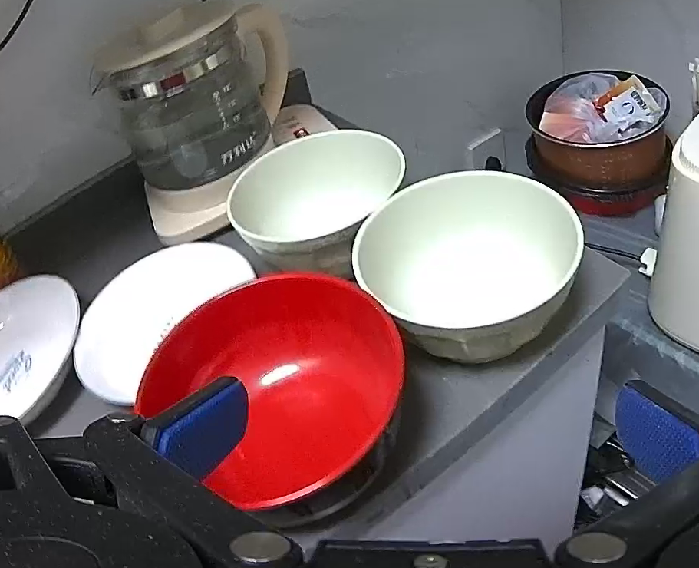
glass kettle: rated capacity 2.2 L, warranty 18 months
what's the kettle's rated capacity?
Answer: 2.2 L
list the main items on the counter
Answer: bowls, white dishes, glass kettle
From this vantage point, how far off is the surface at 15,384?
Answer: 18.4 inches
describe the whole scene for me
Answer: A gripper with blue pads is reaching over a grey counter holding several bowls and white dishes. A glass kettle with a beige handle stands at the back against a grey wall. Off to the right there's a brown pot with plastic packaging in it.
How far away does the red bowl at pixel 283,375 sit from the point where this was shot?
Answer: 15.0 inches
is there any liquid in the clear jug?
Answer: Yes, it has clear liquid in it.
